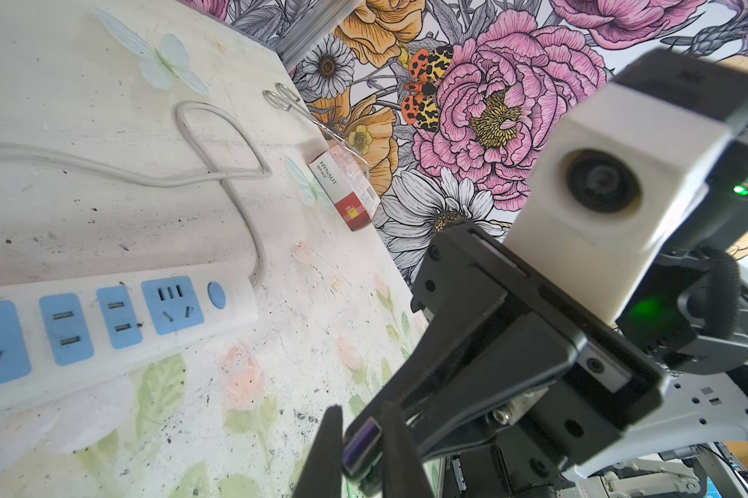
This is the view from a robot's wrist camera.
Could you work out how far sideways the hand has to go to line up with the power strip at x=62, y=332?
[A] 14.9 cm right
[B] 14.9 cm left
B
what depth is the power strip at x=62, y=332 at
[A] 11.0 cm
[B] 7.5 cm
[C] 16.0 cm
C
